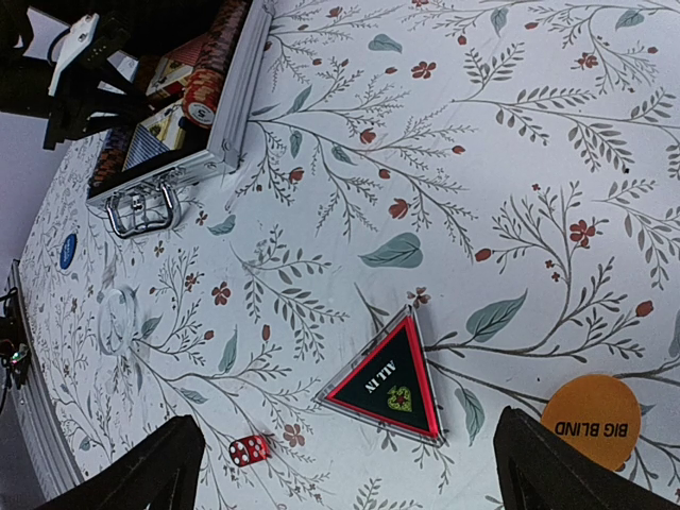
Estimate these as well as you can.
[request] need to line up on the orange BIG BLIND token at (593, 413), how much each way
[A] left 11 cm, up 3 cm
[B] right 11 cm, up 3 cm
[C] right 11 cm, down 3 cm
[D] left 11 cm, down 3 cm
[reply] C
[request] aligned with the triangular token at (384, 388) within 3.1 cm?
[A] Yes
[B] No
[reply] B
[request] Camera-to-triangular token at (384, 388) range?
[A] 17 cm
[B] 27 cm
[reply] A
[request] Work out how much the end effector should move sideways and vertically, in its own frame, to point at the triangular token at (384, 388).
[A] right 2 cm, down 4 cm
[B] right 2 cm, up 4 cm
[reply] A
